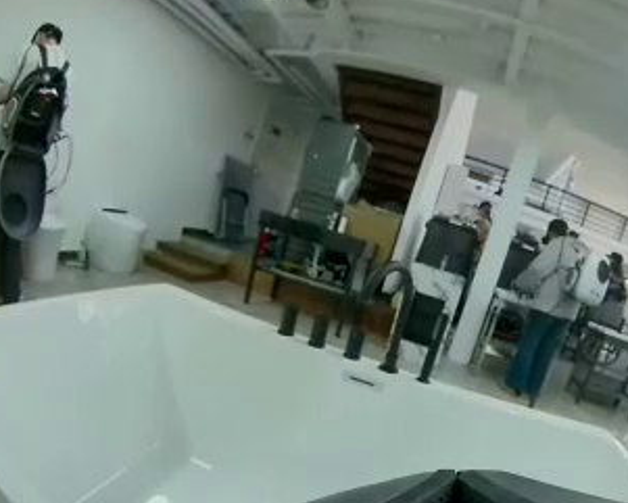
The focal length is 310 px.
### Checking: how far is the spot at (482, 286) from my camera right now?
approximately 2.53 m

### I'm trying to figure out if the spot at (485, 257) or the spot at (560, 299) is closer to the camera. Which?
the spot at (560, 299)

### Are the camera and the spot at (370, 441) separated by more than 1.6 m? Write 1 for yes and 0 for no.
0

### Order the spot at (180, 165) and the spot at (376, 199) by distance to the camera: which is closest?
the spot at (180, 165)

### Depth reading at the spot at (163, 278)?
approximately 3.20 m

